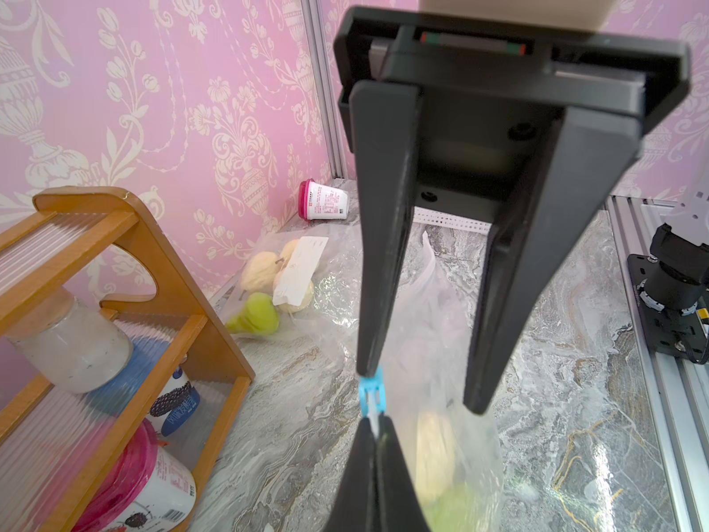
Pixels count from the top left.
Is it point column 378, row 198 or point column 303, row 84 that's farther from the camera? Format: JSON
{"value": "point column 303, row 84"}
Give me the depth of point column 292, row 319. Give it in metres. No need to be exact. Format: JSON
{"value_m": 0.55}
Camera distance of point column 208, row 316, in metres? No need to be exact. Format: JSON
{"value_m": 0.37}
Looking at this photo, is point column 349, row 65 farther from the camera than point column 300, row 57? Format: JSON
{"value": false}
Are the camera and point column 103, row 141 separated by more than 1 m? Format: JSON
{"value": false}
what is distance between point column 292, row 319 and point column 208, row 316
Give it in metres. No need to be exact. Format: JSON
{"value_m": 0.20}
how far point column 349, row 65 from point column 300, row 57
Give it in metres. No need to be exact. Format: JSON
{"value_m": 0.77}
